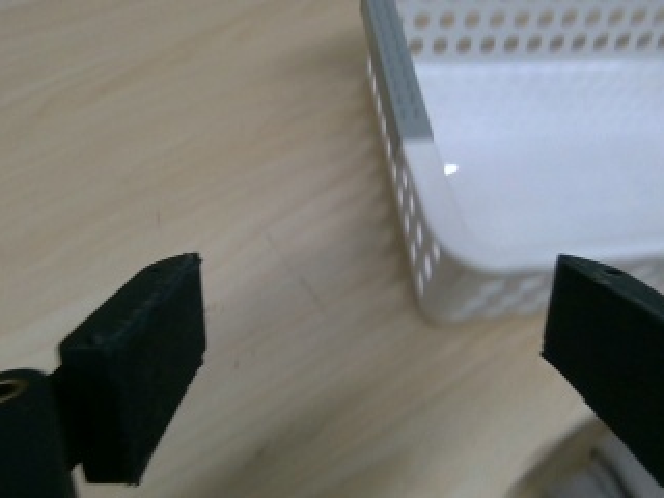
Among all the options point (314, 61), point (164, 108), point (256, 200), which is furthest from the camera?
point (314, 61)

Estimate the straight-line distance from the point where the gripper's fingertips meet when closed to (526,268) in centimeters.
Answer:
5.6

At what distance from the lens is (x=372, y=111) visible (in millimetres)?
240

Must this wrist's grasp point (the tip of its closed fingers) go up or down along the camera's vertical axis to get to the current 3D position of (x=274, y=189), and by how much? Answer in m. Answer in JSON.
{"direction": "up", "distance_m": 0.036}

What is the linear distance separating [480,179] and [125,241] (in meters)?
0.17

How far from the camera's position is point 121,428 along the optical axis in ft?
0.22

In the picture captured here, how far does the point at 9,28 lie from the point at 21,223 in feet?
0.45

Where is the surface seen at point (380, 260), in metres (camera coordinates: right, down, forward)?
(0.022, 0.005, 0.201)

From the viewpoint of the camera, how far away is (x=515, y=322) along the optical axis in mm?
190

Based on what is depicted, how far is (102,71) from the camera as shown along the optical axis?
24.6 cm

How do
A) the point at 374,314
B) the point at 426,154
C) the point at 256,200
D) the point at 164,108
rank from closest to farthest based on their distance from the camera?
the point at 426,154 < the point at 374,314 < the point at 256,200 < the point at 164,108

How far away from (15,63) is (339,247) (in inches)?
8.22

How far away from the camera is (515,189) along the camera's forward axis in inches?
8.70

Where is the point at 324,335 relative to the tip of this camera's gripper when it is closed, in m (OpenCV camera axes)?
(-0.014, 0.028, 0.072)

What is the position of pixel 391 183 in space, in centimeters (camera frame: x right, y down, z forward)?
(2.9, -3.2, 22.0)

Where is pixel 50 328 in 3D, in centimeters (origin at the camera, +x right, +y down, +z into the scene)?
(-11.3, 3.2, 18.1)

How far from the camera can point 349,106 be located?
24.1 centimetres

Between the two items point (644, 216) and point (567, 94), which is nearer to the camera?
point (644, 216)

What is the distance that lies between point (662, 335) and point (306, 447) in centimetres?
12.8

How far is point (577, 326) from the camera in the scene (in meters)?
0.09

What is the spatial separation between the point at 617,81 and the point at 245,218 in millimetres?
227

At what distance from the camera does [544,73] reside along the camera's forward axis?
0.26 m

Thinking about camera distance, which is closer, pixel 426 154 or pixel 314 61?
pixel 426 154

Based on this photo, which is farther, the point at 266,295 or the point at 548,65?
the point at 548,65

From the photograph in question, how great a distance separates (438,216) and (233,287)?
0.316 ft

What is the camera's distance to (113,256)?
0.645 feet

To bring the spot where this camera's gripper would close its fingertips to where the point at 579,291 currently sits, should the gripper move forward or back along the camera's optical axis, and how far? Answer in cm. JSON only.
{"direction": "back", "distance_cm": 2.5}
